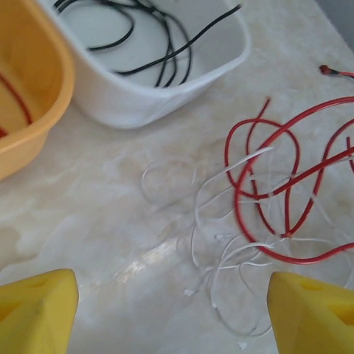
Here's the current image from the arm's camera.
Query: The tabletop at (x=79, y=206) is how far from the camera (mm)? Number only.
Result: 195
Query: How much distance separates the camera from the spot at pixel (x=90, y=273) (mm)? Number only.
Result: 181
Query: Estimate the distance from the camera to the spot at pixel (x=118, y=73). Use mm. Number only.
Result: 247
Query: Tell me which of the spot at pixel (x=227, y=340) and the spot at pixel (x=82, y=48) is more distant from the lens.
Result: spot at pixel (x=227, y=340)
